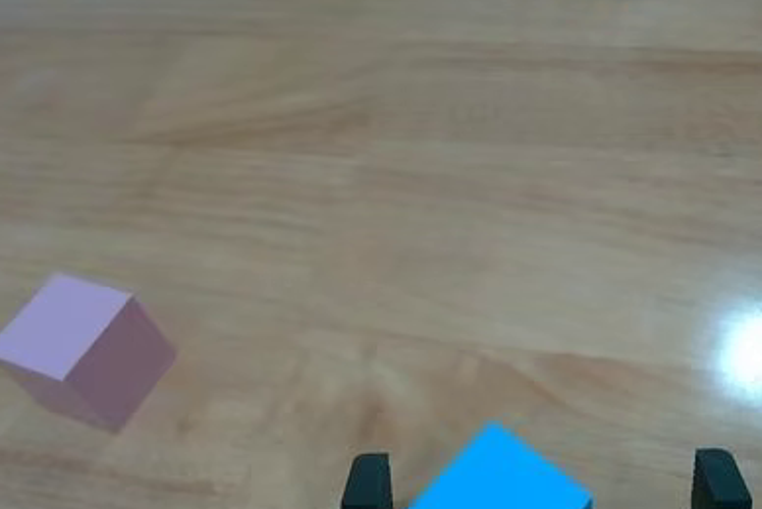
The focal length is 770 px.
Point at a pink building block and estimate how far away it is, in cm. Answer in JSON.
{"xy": [81, 344], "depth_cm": 20.8}
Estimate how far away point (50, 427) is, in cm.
22.9
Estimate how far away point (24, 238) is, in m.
0.283
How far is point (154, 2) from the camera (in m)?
0.386
